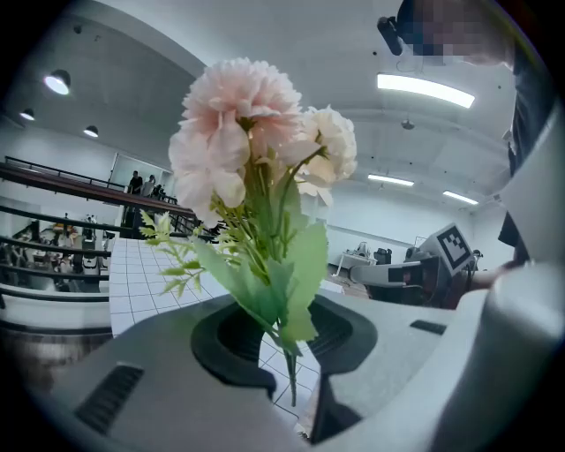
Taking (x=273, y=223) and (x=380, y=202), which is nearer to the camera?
(x=273, y=223)

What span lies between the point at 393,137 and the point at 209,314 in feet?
12.208

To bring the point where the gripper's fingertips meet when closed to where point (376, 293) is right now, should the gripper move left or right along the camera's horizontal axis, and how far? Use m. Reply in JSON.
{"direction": "right", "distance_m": 0.123}

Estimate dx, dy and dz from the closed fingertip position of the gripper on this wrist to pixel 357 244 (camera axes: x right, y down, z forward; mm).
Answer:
(2395, 621, 3833)

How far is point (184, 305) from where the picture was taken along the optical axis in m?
0.308

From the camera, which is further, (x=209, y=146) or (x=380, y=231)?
(x=380, y=231)

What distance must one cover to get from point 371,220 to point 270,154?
477.9 cm

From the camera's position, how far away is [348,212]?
4.260 meters

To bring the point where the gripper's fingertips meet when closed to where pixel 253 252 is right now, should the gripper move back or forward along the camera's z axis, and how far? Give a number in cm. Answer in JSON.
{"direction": "back", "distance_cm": 2.1}

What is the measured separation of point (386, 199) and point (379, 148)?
1.841 meters

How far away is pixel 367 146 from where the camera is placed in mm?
2770

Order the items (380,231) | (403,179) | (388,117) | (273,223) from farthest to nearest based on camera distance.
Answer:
(380,231) → (403,179) → (388,117) → (273,223)

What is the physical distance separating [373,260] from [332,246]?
138.5 centimetres

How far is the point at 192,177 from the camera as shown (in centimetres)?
6.8

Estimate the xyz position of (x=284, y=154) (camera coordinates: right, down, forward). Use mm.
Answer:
(1, -40, 72)

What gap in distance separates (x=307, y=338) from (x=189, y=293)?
476 mm

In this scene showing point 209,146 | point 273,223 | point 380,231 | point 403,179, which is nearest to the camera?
point 209,146

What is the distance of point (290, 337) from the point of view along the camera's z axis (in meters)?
0.070

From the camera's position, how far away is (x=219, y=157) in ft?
0.210

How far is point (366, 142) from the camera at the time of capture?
8.605 feet

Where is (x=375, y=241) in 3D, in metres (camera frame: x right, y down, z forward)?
(2.959, 0.552, 3.718)

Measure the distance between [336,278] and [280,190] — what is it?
379.1cm

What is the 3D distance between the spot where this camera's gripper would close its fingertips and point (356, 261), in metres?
4.327

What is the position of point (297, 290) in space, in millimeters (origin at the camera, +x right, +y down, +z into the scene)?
(8, 37, 69)

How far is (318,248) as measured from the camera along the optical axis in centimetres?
7.0

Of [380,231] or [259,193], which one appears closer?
[259,193]

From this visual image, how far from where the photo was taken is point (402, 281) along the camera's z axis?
122mm
